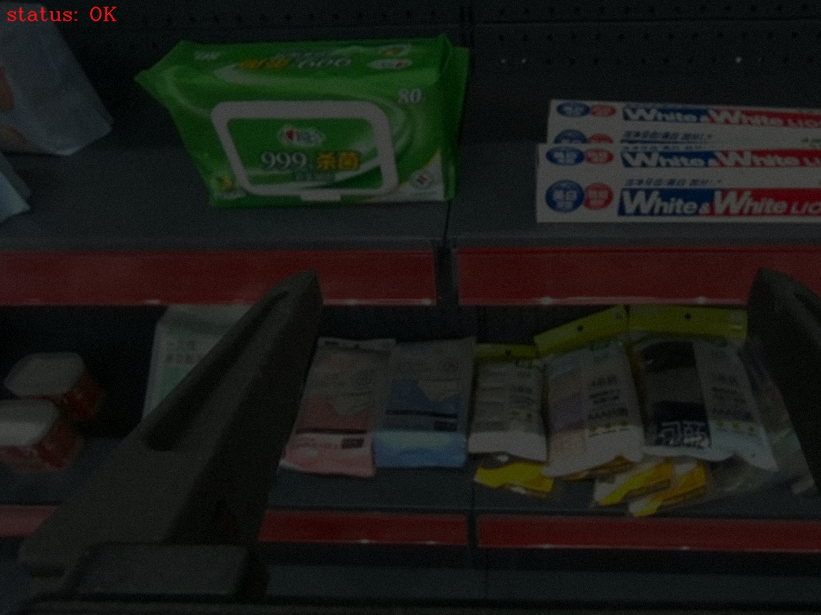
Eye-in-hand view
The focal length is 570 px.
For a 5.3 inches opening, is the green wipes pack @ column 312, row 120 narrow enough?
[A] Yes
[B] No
A
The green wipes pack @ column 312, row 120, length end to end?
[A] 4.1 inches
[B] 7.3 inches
B
